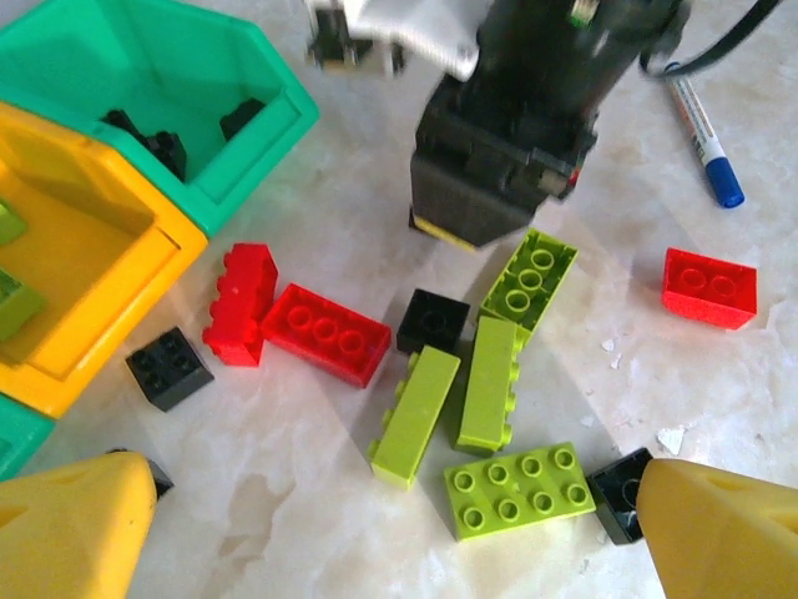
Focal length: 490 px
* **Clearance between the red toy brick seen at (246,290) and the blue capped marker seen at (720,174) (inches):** 11.2 inches
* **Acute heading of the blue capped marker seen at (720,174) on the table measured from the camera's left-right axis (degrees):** 87 deg
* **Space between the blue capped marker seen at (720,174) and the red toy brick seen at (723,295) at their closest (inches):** 2.4 inches
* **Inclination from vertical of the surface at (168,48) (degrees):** 2 deg
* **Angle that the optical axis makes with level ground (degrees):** 61 deg
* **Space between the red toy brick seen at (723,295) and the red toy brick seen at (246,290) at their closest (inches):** 8.5 inches
